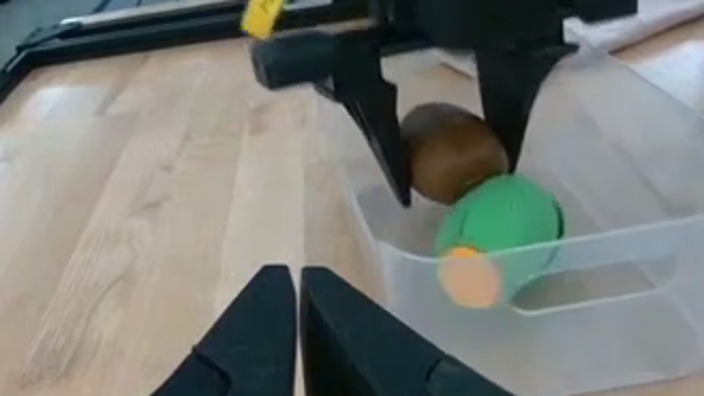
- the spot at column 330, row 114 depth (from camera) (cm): 52.5
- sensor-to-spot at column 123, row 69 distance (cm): 66.6
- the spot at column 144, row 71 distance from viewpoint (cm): 65.2
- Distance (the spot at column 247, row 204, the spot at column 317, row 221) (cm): 5.2
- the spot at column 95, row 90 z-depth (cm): 62.3
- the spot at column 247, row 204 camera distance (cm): 43.2
